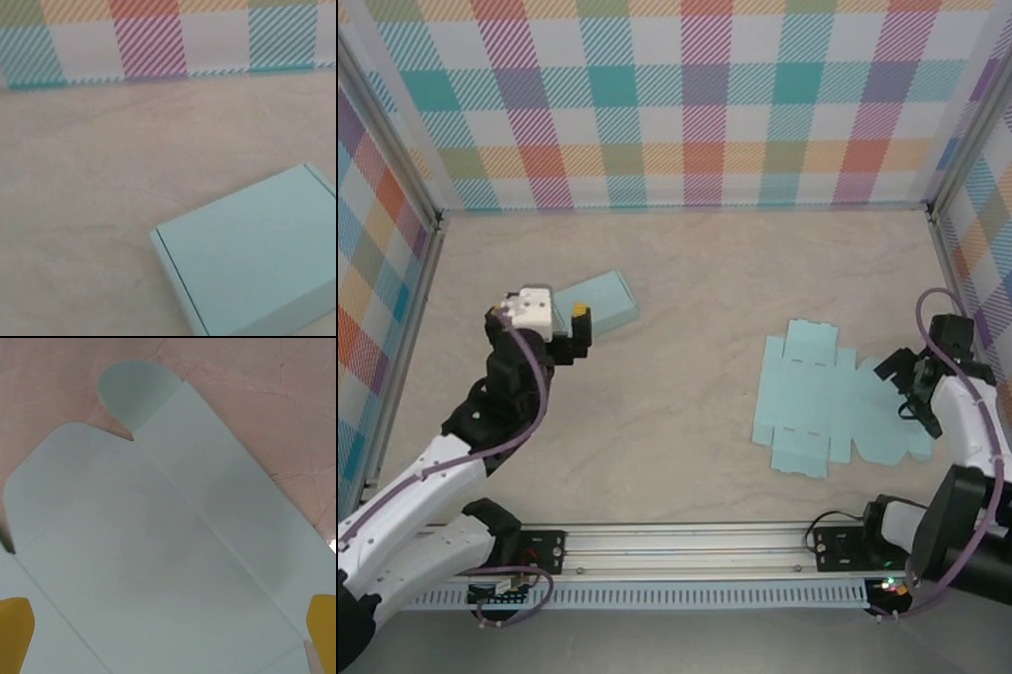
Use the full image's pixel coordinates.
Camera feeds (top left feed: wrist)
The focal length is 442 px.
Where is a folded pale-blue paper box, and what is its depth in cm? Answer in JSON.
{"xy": [267, 255], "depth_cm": 32.4}
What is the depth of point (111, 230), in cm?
40.5
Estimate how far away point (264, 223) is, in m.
0.345
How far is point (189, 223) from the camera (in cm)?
35.3
